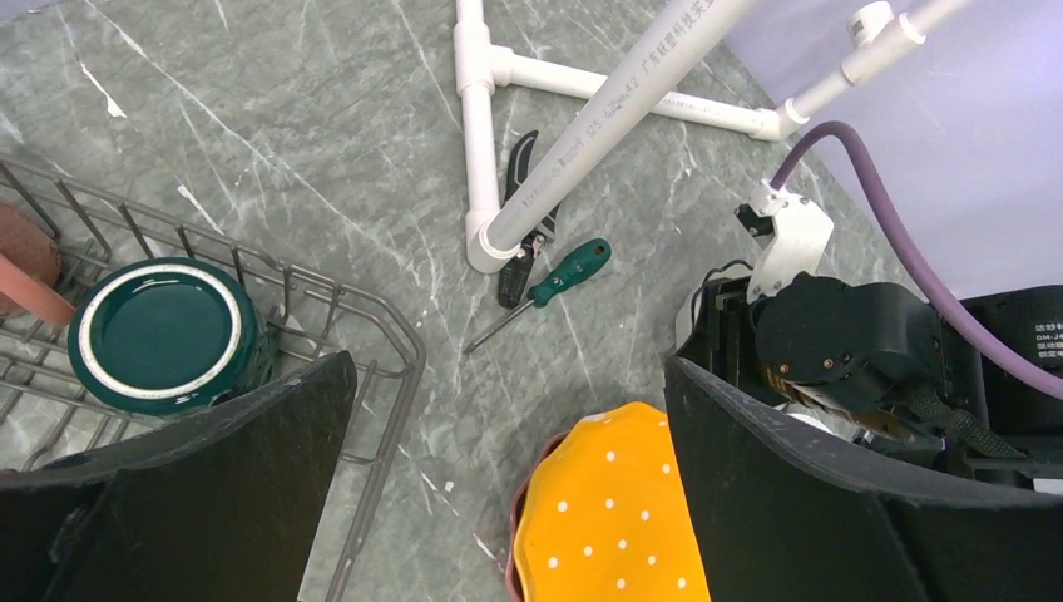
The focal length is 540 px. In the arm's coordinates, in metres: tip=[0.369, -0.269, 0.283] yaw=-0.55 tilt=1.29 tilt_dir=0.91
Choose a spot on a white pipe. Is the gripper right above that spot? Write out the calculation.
White pipe: pixel (692, 24)
Where the gripper would land: (384, 459)
Error right in the image ~ 0.062 m
Error up in the image ~ 0.136 m
Image right, in the arm's axes = (cos(yaw), sin(yaw)) = (cos(-0.55), sin(-0.55)) = (0.853, -0.523)
Image up, in the arm's axes = (-sin(yaw), cos(yaw)) = (0.523, 0.853)
Move = error right * image right + error up * image up = 0.062 * (0.853, -0.523) + 0.136 * (0.523, 0.853) = (0.124, 0.084) m
Target = tip + move = (0.369, -0.269) + (0.124, 0.084) = (0.493, -0.185) m
Length of the move = sqrt(0.124**2 + 0.084**2) = 0.150 m
Lined up (within 0.02 m)? 0.150 >= 0.02, so no
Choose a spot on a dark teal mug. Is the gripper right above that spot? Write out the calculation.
Dark teal mug: pixel (171, 344)
Where the gripper would land: (384, 459)
Error right in the image ~ -0.121 m
Error up in the image ~ 0.040 m
Image right, in the arm's axes = (cos(yaw), sin(yaw)) = (cos(-0.55), sin(-0.55)) = (0.853, -0.523)
Image up, in the arm's axes = (-sin(yaw), cos(yaw)) = (0.523, 0.853)
Move = error right * image right + error up * image up = -0.121 * (0.853, -0.523) + 0.040 * (0.523, 0.853) = (-0.082, 0.097) m
Target = tip + move = (0.369, -0.269) + (-0.082, 0.097) = (0.287, -0.172) m
Length of the move = sqrt((-0.082)**2 + 0.097**2) = 0.127 m
Lined up (within 0.02 m)? 0.127 >= 0.02, so no
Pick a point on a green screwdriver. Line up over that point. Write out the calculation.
Green screwdriver: pixel (581, 264)
Where the gripper would land: (384, 459)
Error right in the image ~ 0.141 m
Error up in the image ~ 0.165 m
Image right, in the arm's axes = (cos(yaw), sin(yaw)) = (cos(-0.55), sin(-0.55)) = (0.853, -0.523)
Image up, in the arm's axes = (-sin(yaw), cos(yaw)) = (0.523, 0.853)
Move = error right * image right + error up * image up = 0.141 * (0.853, -0.523) + 0.165 * (0.523, 0.853) = (0.207, 0.067) m
Target = tip + move = (0.369, -0.269) + (0.207, 0.067) = (0.576, -0.202) m
Length of the move = sqrt(0.207**2 + 0.067**2) = 0.218 m
Lined up before the move (within 0.02 m)? 0.218 >= 0.02, so no
